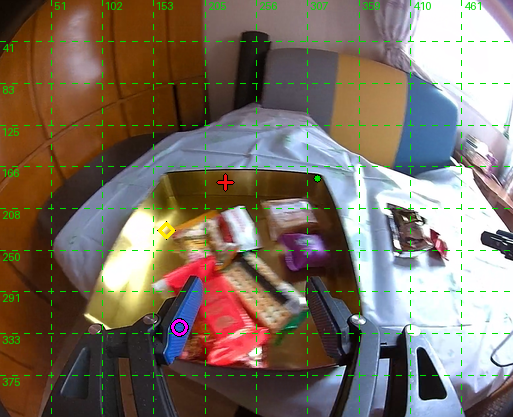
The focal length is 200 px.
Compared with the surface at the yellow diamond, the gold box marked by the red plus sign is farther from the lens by 4.8 centimeters.
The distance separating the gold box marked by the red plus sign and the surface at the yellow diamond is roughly 12.6 centimeters.
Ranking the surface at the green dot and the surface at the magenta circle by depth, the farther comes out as the surface at the green dot.
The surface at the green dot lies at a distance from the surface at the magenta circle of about 29.4 centimeters.
